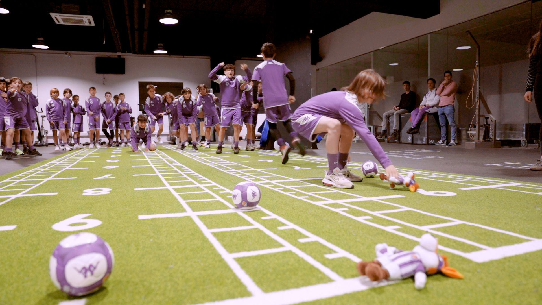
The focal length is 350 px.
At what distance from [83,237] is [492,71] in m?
10.7

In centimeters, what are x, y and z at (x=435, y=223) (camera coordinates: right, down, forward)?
(88, 38, 187)

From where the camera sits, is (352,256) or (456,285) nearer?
(456,285)

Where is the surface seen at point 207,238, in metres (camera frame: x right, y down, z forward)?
(-0.30, 0.41, 1.65)

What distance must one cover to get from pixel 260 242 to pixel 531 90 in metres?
4.21

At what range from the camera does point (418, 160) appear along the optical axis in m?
5.47

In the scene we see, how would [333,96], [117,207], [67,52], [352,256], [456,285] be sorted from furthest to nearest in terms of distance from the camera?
[67,52] → [333,96] → [117,207] → [352,256] → [456,285]

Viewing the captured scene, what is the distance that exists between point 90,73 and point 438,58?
15.0 metres

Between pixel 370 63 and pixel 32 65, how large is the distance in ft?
48.8

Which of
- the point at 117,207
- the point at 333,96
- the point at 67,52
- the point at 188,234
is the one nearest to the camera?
the point at 188,234

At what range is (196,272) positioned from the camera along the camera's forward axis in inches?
49.5

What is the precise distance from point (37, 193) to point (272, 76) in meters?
3.51

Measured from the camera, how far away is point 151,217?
6.68 feet

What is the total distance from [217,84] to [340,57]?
6184 mm

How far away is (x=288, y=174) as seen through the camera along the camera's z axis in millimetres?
3916

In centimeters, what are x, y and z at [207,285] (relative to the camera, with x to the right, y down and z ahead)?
(-21, 44, 116)

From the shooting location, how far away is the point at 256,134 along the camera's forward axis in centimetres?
1683

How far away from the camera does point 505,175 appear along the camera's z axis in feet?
11.8

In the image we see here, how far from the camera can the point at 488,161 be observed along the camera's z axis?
5012 mm

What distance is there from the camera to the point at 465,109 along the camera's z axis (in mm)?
10039

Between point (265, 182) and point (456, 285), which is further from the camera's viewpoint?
point (265, 182)

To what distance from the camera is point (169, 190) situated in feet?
9.68

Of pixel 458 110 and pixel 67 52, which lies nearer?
pixel 458 110
